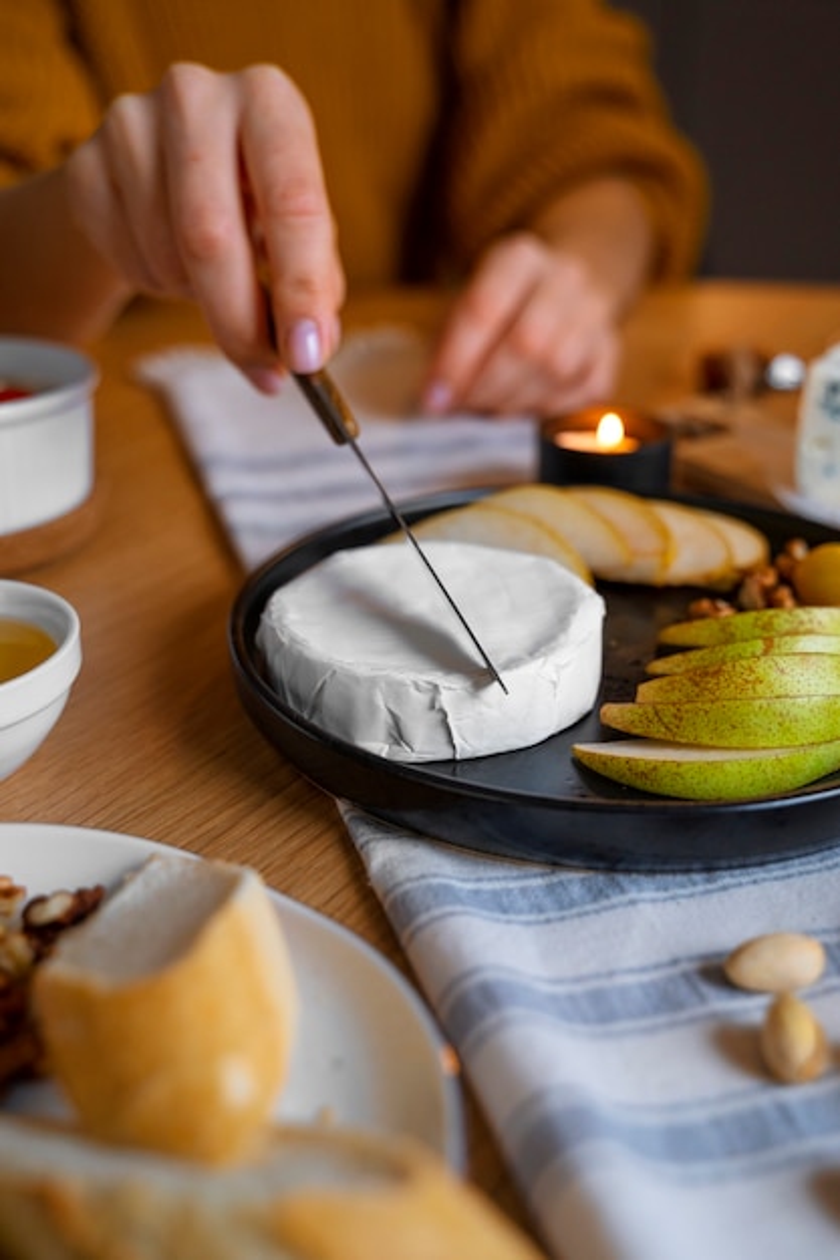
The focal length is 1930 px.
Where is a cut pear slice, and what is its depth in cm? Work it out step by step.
Pixel: (500, 534)
Edges: (389, 534), (587, 564)
Size in pixels = √((587 - 389)² + (564 - 534)²) = 200 px
Physical size ≈ 7.6 cm
Distance from the camera = focal length · physical size / size in pixels = 1930 · 7.6 / 200 = 73.3 cm
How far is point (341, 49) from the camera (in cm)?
115.0
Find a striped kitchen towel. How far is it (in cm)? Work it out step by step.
Pixel: (301, 455)
Edges: (184, 439), (534, 443)
Size in pixels = √((534 - 184)² + (443 - 439)²) = 350 px
Physical size ≈ 16.4 cm
Distance from the camera = focal length · physical size / size in pixels = 1930 · 16.4 / 350 = 90.4 cm
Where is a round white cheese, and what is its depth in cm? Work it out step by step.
Pixel: (424, 651)
Edges: (258, 643), (601, 655)
Size in pixels = √((601 - 258)² + (655 - 643)²) = 343 px
Physical size ≈ 10.9 cm
Distance from the camera = focal length · physical size / size in pixels = 1930 · 10.9 / 343 = 61.3 cm
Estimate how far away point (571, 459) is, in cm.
80.4
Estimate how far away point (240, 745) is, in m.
0.644
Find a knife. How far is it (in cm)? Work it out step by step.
Pixel: (349, 433)
Edges: (309, 373), (506, 691)
Size in pixels = √((506 - 309)² + (691 - 373)²) = 374 px
Physical size ≈ 13.4 cm
Distance from the camera = focal length · physical size / size in pixels = 1930 · 13.4 / 374 = 69.1 cm
